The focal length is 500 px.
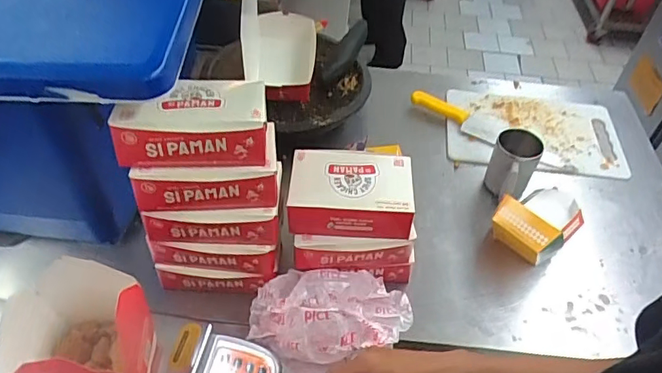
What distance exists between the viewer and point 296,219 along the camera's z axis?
26.72 inches

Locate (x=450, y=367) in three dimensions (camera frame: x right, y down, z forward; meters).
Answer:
(0.125, 0.189, 0.512)

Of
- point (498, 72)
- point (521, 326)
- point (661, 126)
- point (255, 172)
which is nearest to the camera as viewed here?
point (255, 172)

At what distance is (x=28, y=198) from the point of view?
71.1cm

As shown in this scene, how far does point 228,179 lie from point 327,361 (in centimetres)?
26.9

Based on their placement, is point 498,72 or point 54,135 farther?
point 498,72

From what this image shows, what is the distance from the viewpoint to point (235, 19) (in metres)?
1.165

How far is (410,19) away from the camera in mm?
2601

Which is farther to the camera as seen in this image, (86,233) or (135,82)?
(86,233)

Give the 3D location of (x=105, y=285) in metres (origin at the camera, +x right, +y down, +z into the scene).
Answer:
(-0.222, 0.098, 0.500)

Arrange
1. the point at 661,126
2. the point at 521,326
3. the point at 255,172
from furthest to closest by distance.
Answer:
1. the point at 661,126
2. the point at 521,326
3. the point at 255,172

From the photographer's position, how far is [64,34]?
1.751 ft

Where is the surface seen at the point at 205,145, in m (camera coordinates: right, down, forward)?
(-0.143, -0.047, 0.576)

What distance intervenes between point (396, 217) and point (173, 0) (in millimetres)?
398

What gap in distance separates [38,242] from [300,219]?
0.427 m

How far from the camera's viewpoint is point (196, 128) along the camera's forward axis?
556 millimetres

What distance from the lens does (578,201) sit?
0.893m

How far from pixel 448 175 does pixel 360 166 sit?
0.985 feet

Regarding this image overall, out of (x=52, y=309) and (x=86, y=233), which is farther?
(x=86, y=233)

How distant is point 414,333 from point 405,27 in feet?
6.803

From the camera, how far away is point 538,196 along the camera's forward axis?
34.34 inches

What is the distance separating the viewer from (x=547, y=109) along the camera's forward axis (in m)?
1.069

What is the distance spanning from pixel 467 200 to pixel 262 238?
43.4cm
